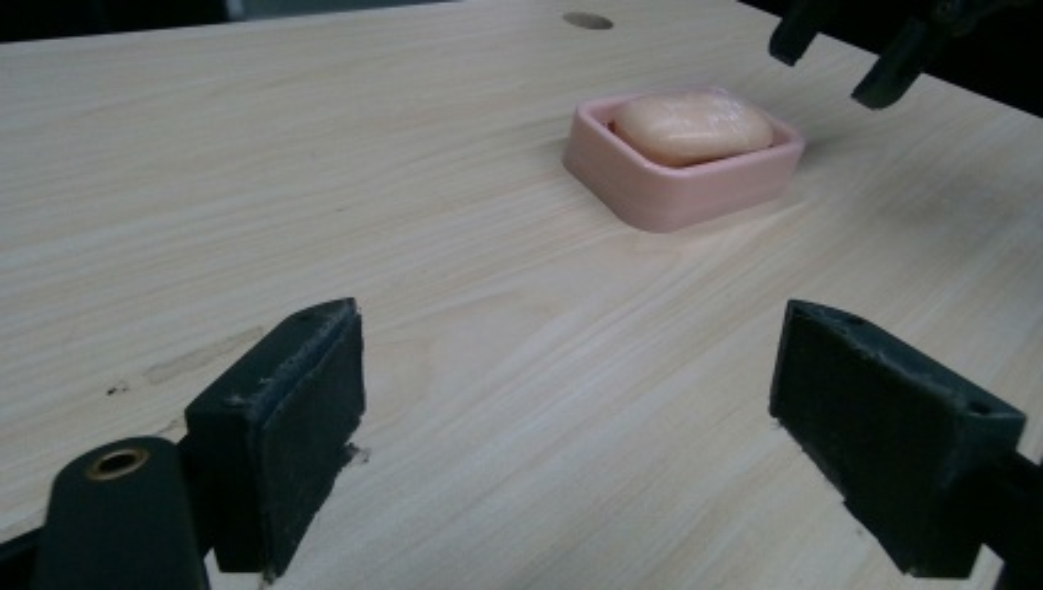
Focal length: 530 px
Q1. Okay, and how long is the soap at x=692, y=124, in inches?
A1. 3.3 inches.

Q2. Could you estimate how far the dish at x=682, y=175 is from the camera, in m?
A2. 0.256 meters.

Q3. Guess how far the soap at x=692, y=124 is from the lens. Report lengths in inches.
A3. 10.8 inches.

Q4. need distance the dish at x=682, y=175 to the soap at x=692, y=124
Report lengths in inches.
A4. 1.5 inches.

